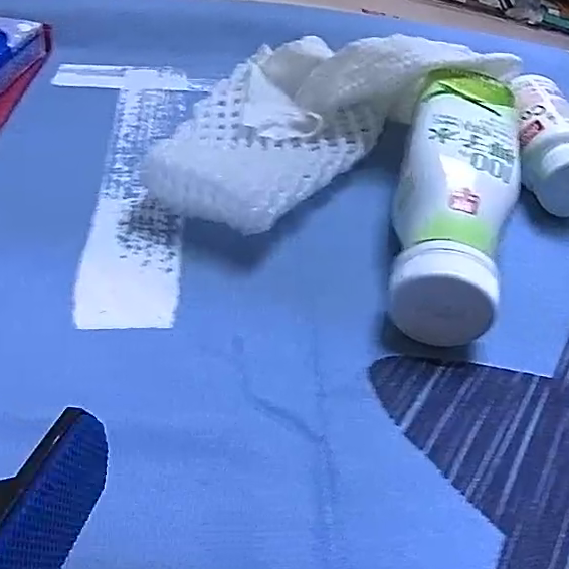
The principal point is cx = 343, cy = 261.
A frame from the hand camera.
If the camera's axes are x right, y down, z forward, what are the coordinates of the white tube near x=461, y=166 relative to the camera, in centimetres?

(4.9, -3.5, 25.0)

